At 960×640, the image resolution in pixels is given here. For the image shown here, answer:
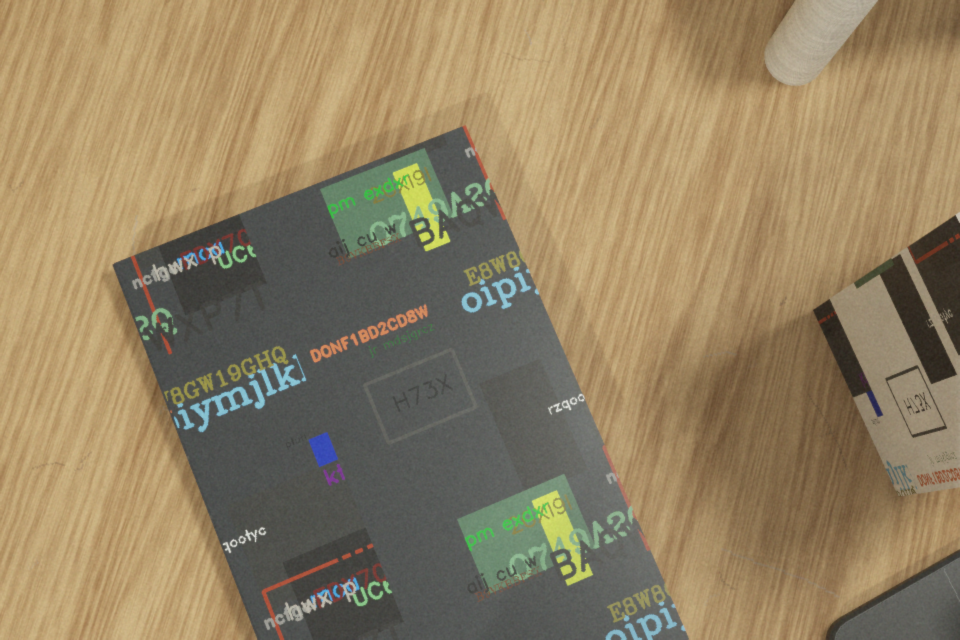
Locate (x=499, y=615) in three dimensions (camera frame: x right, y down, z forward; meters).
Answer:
(0.007, 0.108, 0.513)

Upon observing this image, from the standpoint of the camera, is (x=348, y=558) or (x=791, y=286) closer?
(x=348, y=558)

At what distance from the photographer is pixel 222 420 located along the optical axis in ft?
1.71

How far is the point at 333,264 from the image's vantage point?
0.53 m

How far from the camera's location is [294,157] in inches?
21.83

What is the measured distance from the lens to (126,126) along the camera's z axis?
1.818 ft

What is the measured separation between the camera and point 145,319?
0.53 metres

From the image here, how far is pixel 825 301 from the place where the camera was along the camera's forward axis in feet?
1.75

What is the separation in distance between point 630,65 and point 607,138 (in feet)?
0.11

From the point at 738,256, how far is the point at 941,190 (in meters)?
0.09

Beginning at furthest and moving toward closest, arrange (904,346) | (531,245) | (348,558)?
(531,245), (348,558), (904,346)

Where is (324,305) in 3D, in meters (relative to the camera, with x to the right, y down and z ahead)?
(-0.059, -0.005, 0.530)

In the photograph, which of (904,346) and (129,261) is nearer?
(904,346)

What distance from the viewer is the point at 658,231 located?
555mm

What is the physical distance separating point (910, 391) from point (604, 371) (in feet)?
0.38

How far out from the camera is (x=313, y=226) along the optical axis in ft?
1.76

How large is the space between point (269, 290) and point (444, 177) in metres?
0.08
